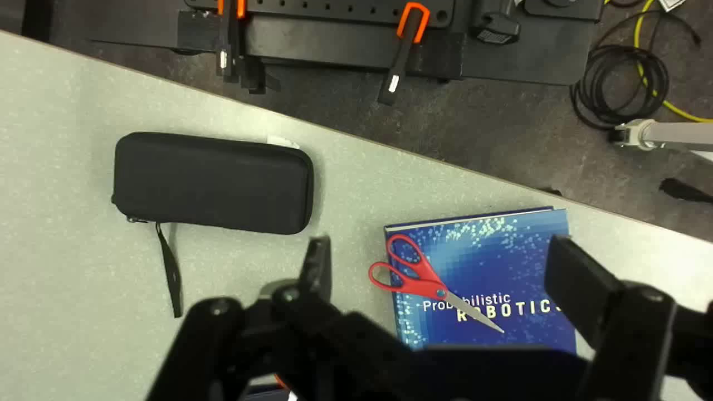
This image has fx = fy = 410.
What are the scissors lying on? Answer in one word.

Book

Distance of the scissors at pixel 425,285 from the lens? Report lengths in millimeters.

Roughly 484 mm

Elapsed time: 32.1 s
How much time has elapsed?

32.1 seconds

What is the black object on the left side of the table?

A black zippered case

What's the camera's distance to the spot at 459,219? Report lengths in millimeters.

Roughly 486 mm

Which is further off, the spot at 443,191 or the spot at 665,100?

The spot at 665,100

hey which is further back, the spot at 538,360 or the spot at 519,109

The spot at 519,109

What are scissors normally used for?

They are used for cutting things such as paper.

